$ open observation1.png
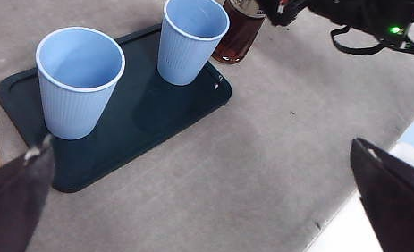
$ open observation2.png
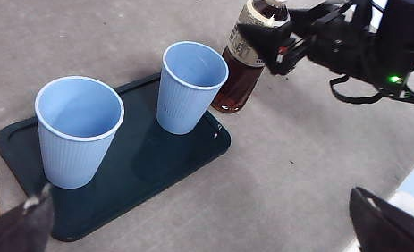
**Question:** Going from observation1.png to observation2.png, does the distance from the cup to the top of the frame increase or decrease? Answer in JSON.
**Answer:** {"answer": "increase"}

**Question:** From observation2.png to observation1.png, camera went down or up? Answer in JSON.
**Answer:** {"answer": "down"}

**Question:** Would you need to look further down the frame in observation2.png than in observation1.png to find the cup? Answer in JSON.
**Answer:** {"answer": "yes"}

